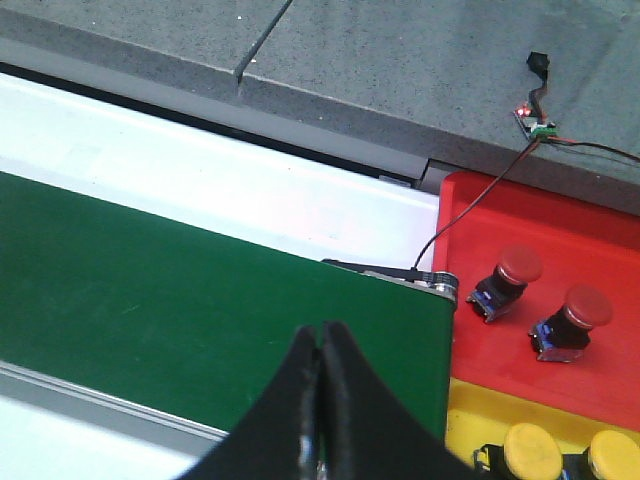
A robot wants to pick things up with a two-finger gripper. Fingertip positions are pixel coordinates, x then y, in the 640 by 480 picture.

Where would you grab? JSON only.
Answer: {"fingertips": [[506, 134], [559, 123]]}

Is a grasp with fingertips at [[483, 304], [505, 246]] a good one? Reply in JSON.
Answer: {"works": true}

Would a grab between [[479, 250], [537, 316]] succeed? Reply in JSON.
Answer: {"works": true}

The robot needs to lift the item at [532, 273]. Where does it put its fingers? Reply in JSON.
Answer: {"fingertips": [[479, 262], [538, 301]]}

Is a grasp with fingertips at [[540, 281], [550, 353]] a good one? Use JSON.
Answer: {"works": false, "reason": "slips"}

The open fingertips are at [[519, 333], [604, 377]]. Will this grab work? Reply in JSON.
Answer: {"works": false, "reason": "misses"}

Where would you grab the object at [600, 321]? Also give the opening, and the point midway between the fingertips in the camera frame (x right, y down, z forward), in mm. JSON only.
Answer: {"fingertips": [[543, 297], [604, 347]], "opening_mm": 59, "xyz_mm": [218, 79, 423]}

